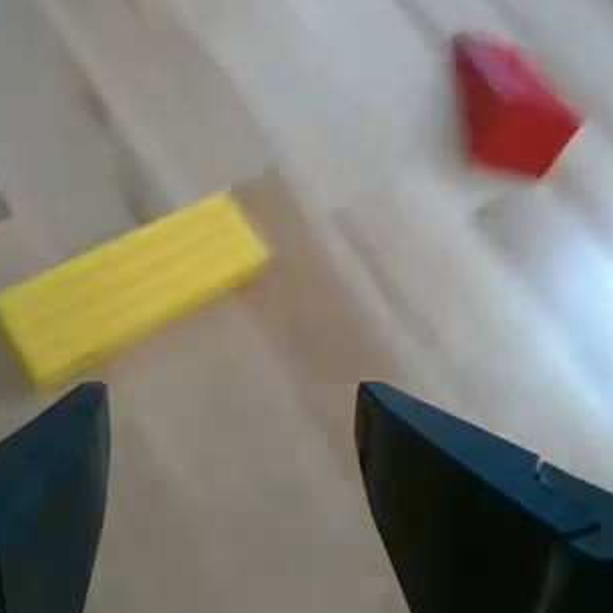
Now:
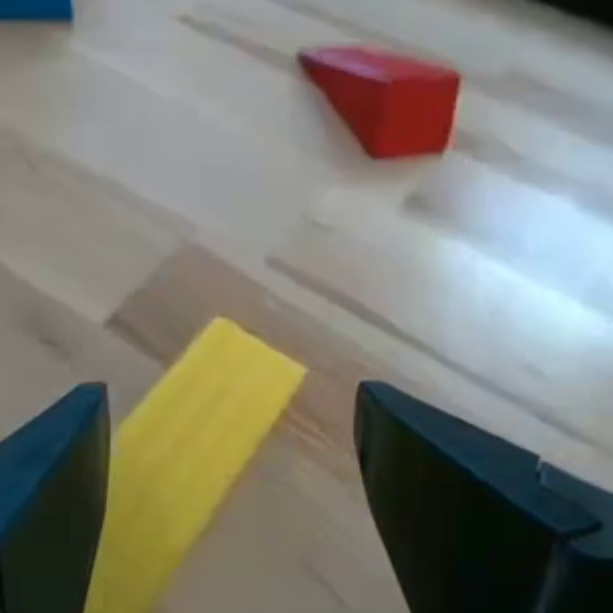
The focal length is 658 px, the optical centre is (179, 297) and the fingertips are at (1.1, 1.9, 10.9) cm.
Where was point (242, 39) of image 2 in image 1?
[412, 1]
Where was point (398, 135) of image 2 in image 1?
[499, 151]
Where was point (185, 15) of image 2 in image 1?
out of view
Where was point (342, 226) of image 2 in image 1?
[411, 209]
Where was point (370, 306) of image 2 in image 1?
[398, 285]
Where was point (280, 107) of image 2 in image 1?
[413, 81]
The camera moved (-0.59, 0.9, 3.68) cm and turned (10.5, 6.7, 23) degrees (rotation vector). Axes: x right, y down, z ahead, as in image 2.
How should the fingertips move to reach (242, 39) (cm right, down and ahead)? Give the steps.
Match in image 1: (412, 1)
Lens distortion: small
Corrected for the turn = (412, 1) rotated by (-10.5, -6.7, -23) degrees = (220, 93)
Shift in y = 93 − 39 = 54 px
Pixels from centre = 93 − 297 = -204 px
Depth = (focal length × move down − pixels from centre × move ahead) ÷ shift = (658 × 0.9 − (-204) × 3.68) ÷ 54 = (592.2 − (-750.72)) ÷ 54 = 1342.92 ÷ 54 = 24.9 cm
Right of the camera = (x − centre x) × depth ÷ focal length = (242 − 179) × 24.9 ÷ 658 = 2.4 cm
Down from the camera = (y − centre y) × depth ÷ focal length = (39 − 297) × 24.9 ÷ 658 = -9.8 cm
From the fingertips = (right, down, depth) − fingertips = (2.4, -9.8, 24.9) − (1.1, 1.9, 10.9) = (1.3, -11.7, 14.0) cm
Between the fingers? no
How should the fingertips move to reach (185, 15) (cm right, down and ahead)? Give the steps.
Match in image 1: out of view, so can't triangulate
Estimated depth ≈ 25.9 cm
Right of the camera = (x − centre x) × depth ÷ focal length = (185 − 179) × 25.9 ÷ 658 = 0.2 cm
Down from the camera = (y − centre y) × depth ÷ focal length = (15 − 297) × 25.9 ÷ 658 = -11.1 cm
From the fingertips = (right, down, depth) − fingertips = (0.2, -11.1, 25.9) − (1.1, 1.9, 10.9) = (-0.9, -13.0, 15.0) cm
Between the fingers? no
